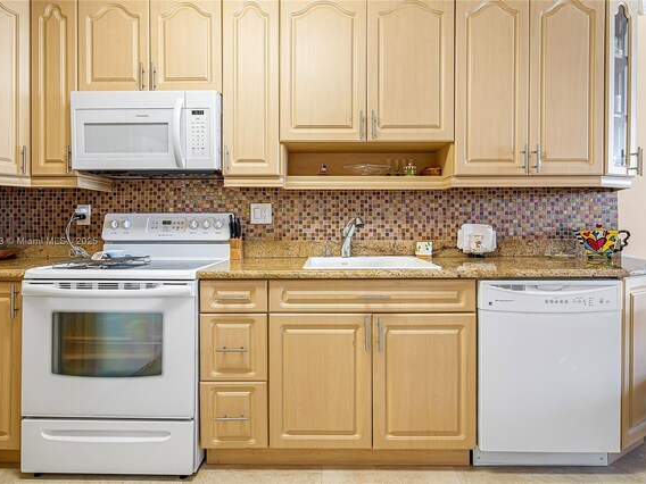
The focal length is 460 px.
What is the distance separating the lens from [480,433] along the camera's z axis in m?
1.92

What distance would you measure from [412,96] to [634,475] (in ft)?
6.20

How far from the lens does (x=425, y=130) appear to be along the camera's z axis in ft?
7.19

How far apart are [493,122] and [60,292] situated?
6.63 feet

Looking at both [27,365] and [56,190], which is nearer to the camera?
[27,365]

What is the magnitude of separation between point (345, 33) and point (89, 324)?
67.3 inches

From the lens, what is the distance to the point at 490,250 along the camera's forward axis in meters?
2.39

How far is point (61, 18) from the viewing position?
219 cm

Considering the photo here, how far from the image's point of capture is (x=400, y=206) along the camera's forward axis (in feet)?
8.31

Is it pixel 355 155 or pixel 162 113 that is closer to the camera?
pixel 162 113

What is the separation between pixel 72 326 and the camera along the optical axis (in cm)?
185

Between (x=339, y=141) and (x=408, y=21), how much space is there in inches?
25.4

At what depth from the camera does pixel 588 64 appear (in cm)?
218

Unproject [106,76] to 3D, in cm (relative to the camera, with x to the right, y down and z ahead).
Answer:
(-103, -79, 218)

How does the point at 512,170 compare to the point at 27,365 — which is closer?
the point at 27,365

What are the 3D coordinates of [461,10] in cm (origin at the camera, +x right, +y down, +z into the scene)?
(65, -108, 217)

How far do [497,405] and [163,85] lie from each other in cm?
205

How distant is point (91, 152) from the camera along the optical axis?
7.07ft

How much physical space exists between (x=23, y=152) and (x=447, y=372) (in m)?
2.19

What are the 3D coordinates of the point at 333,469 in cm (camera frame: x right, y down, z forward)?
(5, 97, 198)

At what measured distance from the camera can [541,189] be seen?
255 cm
